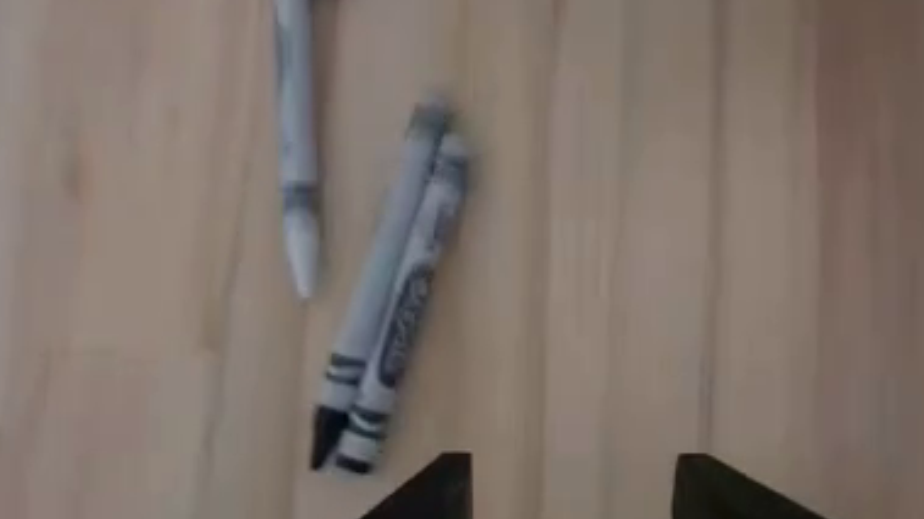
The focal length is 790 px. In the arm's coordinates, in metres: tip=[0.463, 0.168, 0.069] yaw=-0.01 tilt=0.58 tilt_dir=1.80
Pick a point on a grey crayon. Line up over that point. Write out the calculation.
Grey crayon: pixel (432, 227)
Spot straight below the gripper: (612, 504)
Error right in the picture ≈ -0.038 m
Error up in the picture ≈ 0.061 m
Picture right, in the arm's axes = (cos(yaw), sin(yaw)) = (cos(-0.01), sin(-0.01)) = (1.000, -0.010)
Picture up, in the arm's axes = (-sin(yaw), cos(yaw)) = (0.010, 1.000)
Move = error right × picture right + error up × picture up = -0.038 × (1.000, -0.010) + 0.061 × (0.010, 1.000) = (-0.037, 0.061) m
Target = tip + move = (0.463, 0.168) + (-0.037, 0.061) = (0.426, 0.229) m
Distance to move = √((-0.037)² + 0.061²) = 0.071 m
Already lined up (within 0.02 m)? 0.071 ≥ 0.02, so no
